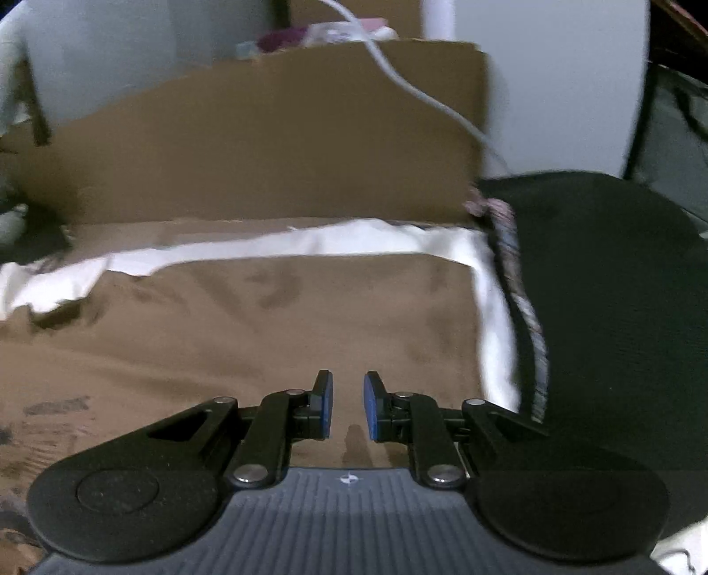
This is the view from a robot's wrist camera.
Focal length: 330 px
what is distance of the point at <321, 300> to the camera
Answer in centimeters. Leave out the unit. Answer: 28.9
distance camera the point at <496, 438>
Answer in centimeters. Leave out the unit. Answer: 6.5
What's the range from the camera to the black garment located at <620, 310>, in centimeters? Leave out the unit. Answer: 13.8
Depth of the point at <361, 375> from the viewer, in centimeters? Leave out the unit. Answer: 23.8
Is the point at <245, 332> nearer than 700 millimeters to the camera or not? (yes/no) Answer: yes
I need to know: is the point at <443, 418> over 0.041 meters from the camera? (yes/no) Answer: yes
